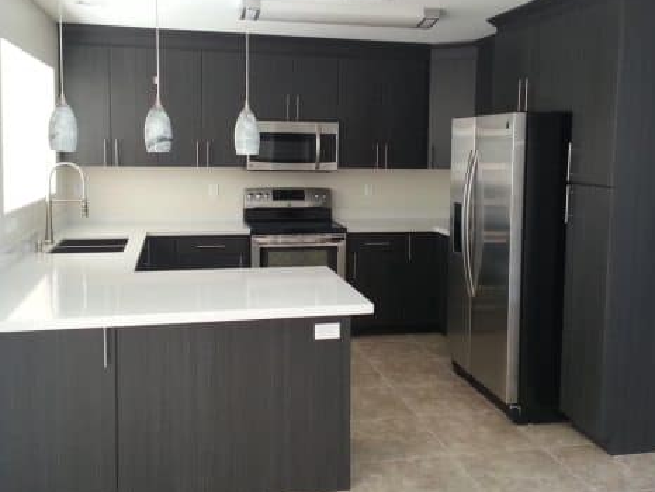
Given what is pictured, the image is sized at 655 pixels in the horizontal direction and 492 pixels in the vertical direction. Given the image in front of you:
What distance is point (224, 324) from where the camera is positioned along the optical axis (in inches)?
113

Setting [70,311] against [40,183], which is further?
[40,183]

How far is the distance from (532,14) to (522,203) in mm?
1165

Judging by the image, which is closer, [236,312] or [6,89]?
[236,312]

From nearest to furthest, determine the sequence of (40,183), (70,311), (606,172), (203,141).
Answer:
(70,311) → (606,172) → (40,183) → (203,141)

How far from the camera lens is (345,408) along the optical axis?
10.0 ft

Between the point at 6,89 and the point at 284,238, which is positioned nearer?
the point at 6,89

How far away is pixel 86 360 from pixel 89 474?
47cm

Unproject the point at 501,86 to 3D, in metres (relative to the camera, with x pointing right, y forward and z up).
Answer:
(1.11, 4.43, 1.02)

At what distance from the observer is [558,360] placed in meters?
3.92

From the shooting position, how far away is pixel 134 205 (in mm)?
5702

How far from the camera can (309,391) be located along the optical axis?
3.01 m

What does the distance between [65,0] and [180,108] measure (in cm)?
129

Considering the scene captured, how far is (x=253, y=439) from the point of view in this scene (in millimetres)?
2991

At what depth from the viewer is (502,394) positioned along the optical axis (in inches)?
156

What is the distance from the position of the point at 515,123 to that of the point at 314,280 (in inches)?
54.3

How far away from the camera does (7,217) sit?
3.61 meters

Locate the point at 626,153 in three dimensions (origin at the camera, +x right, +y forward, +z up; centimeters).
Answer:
(143, 331, 44)

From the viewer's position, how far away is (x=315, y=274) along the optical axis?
3502 millimetres

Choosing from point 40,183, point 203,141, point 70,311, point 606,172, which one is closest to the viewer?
point 70,311

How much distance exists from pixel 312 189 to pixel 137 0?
2.25 m

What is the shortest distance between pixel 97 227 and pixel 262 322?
9.68 ft

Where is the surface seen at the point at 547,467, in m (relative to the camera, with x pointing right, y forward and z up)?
(1.06, 3.40, -1.06)
